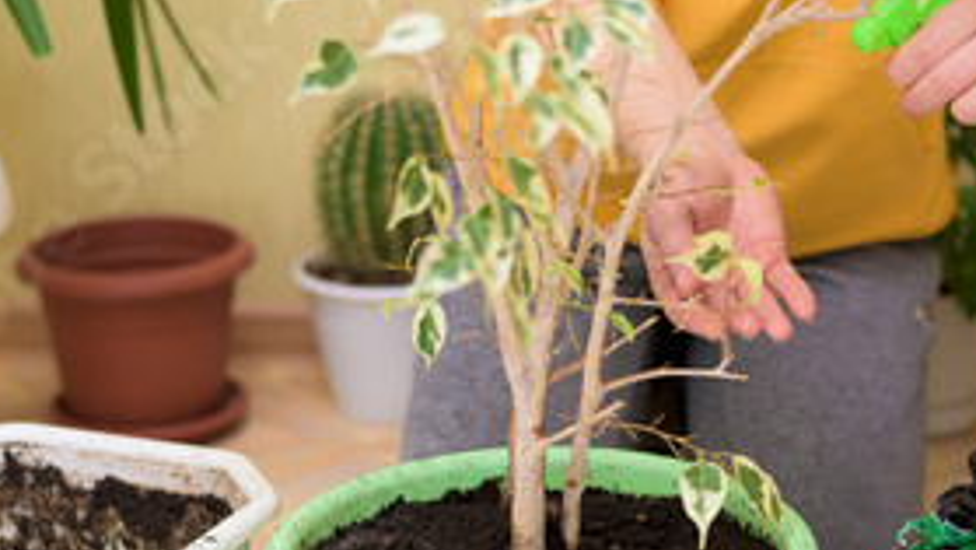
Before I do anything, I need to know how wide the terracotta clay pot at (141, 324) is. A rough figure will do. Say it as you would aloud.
Eighteen centimetres

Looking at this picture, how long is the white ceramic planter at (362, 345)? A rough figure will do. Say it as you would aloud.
Fourteen centimetres

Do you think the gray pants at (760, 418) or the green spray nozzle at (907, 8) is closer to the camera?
The green spray nozzle

